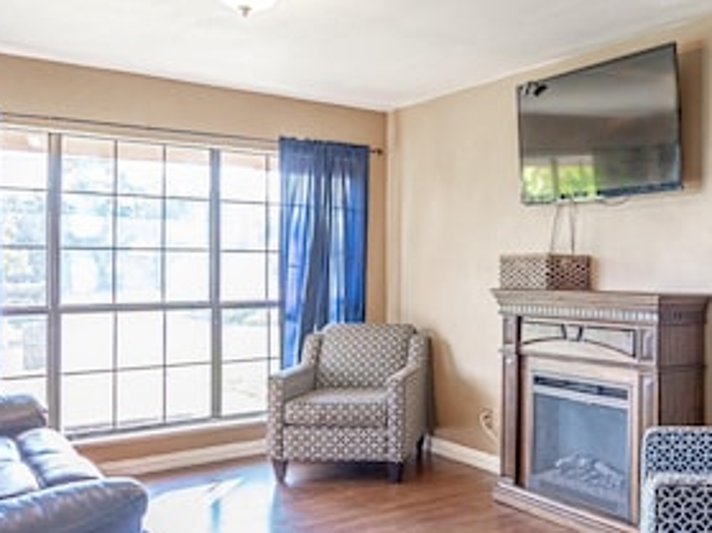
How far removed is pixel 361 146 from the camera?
18.7ft

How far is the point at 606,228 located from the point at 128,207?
293 cm

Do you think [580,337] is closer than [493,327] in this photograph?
Yes

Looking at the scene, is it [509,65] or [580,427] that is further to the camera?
[509,65]

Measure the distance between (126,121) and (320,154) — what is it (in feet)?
3.88

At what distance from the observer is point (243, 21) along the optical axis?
3.95 metres

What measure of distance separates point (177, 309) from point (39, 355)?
0.78m

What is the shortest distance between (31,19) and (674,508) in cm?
363

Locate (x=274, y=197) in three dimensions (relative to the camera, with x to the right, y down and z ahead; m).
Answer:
(-0.51, -0.47, 5.59)

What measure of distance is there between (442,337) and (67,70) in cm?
272

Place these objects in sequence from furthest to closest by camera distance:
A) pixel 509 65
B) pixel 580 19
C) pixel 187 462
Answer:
pixel 187 462
pixel 509 65
pixel 580 19

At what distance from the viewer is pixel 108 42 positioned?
14.6 ft

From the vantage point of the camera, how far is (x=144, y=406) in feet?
17.4

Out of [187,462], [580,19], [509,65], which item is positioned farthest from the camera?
[187,462]

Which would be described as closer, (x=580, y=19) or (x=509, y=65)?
(x=580, y=19)

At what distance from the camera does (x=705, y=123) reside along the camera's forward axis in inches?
131

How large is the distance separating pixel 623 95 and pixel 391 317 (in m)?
2.73

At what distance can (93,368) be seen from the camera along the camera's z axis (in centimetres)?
515

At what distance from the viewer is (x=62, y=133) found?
196 inches

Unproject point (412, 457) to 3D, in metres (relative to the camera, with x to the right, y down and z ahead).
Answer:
(0.36, 1.17, 4.87)

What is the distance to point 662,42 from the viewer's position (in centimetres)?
356

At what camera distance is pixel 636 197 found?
3699mm

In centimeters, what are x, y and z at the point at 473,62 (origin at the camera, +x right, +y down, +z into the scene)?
(68, -117, 444)
